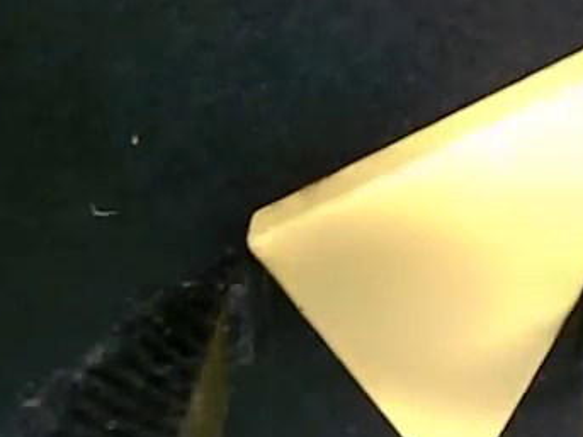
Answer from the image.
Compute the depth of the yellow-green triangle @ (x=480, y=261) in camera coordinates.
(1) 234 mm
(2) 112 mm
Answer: 2
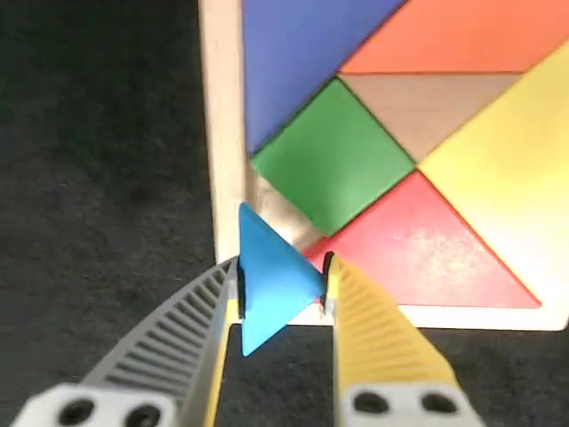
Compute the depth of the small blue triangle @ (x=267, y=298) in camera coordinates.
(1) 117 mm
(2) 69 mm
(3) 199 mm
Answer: 1
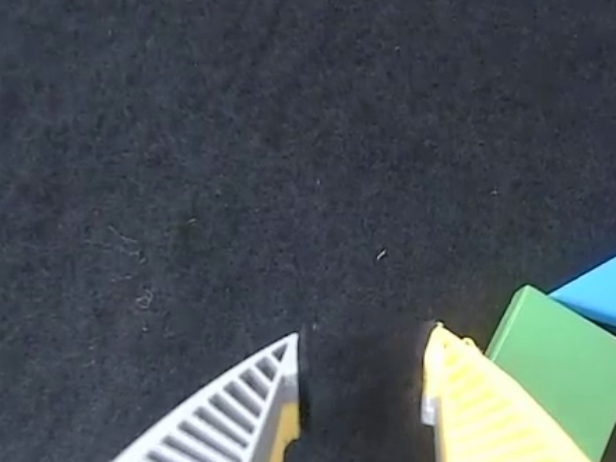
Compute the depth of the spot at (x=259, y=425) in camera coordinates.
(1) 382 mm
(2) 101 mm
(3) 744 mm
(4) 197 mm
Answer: 2
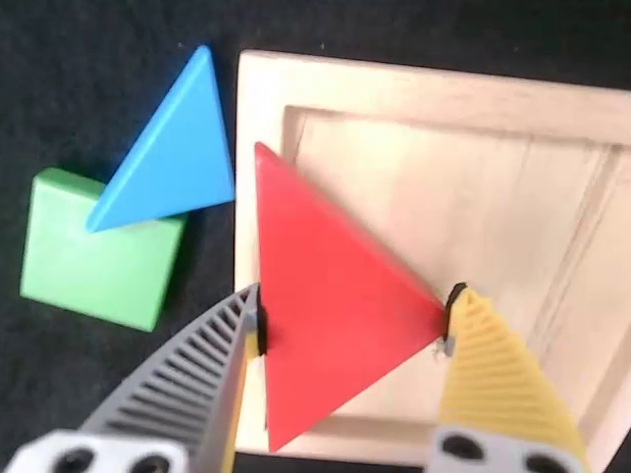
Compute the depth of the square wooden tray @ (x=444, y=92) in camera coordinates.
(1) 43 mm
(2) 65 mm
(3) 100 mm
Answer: 3
